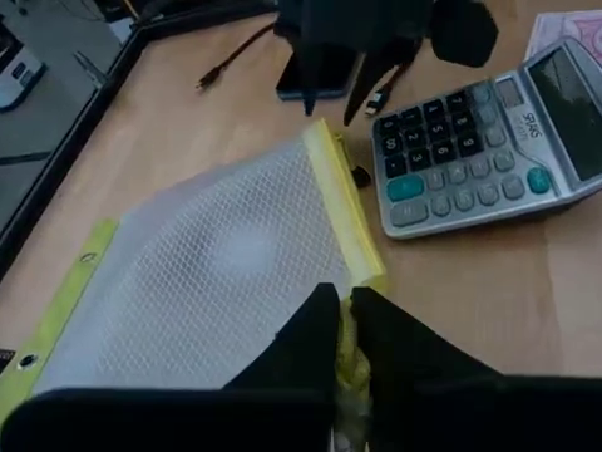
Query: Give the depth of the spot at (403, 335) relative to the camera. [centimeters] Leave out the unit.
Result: 7.2
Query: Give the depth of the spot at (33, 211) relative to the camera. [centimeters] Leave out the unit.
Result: 43.8
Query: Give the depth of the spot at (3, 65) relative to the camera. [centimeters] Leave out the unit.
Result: 292.1
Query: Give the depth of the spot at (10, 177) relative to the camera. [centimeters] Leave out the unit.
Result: 233.8
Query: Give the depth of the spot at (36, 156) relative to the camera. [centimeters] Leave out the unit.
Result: 238.0
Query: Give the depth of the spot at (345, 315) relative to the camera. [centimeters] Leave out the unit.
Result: 9.0
